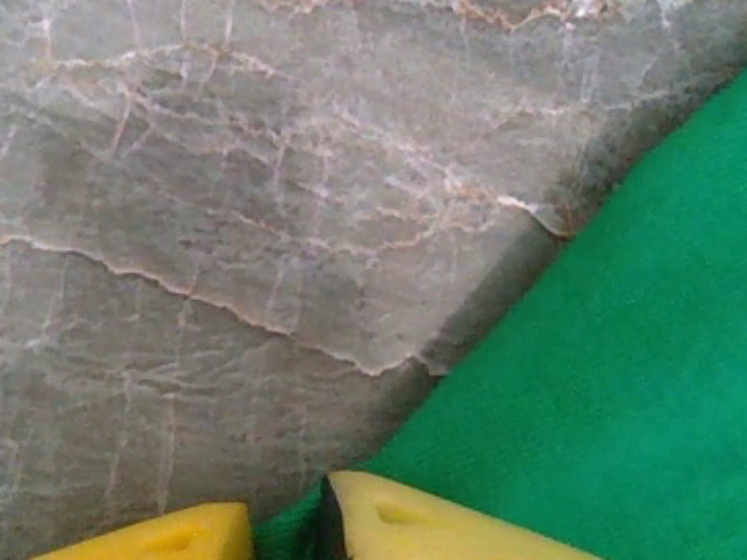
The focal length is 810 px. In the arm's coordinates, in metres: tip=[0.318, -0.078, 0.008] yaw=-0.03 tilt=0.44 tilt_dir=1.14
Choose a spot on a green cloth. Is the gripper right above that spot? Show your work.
Green cloth: at (715, 339)
Where the gripper would land: (281, 516)
Error right in the picture ≈ 0.049 m
Error up in the picture ≈ 0.019 m
Picture right, in the arm's axes = (cos(yaw), sin(yaw)) = (cos(-0.03), sin(-0.03)) = (1.000, -0.030)
Picture up, in the arm's axes = (-sin(yaw), cos(yaw)) = (0.030, 1.000)
Move = error right × picture right + error up × picture up = 0.049 × (1.000, -0.030) + 0.019 × (0.030, 1.000) = (0.050, 0.018) m
New position = tip + move = (0.318, -0.078) + (0.050, 0.018) = (0.368, -0.060) m
Length of the move = √(0.050² + 0.018²) = 0.053 m
Lined up (within 0.02 m)? 0.053 ≥ 0.02, so no
